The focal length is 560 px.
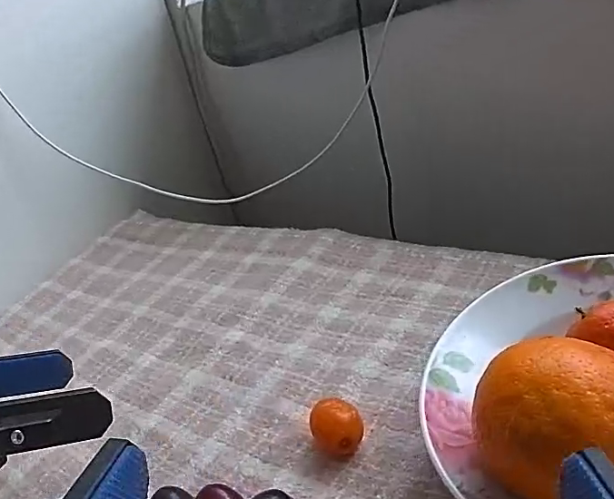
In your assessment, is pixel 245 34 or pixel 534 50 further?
pixel 245 34

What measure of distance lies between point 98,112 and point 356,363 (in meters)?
0.403

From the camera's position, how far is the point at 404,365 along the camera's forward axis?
0.284 metres

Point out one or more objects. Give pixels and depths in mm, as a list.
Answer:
- fruit-filled plate (450, 442): 198 mm

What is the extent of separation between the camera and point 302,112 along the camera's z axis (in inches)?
21.70

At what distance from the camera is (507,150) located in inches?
17.21

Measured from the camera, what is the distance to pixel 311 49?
1.656ft

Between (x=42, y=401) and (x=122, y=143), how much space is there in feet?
1.441

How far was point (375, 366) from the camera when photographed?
0.946 ft

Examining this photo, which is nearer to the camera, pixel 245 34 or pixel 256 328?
pixel 256 328

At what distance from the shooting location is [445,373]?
0.230m

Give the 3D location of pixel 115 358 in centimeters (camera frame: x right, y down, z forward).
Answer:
(-12.9, 7.1, 35.7)

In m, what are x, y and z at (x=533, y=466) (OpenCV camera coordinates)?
(0.069, 0.066, 0.153)

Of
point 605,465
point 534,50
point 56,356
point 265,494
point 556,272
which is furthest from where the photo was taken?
point 534,50

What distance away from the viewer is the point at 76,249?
53.8cm

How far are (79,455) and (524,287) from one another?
256 mm

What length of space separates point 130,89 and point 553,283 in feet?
1.574

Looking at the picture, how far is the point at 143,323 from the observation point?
38.7 centimetres
